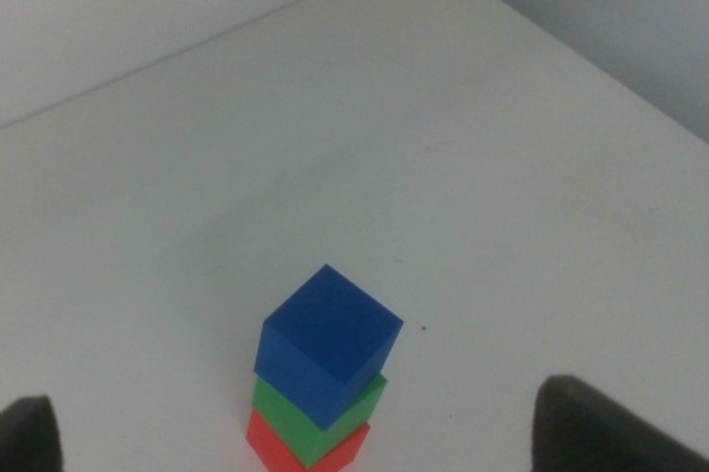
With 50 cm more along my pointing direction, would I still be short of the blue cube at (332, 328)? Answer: no
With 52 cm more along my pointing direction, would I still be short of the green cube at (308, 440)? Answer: no
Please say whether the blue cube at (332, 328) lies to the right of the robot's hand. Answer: yes
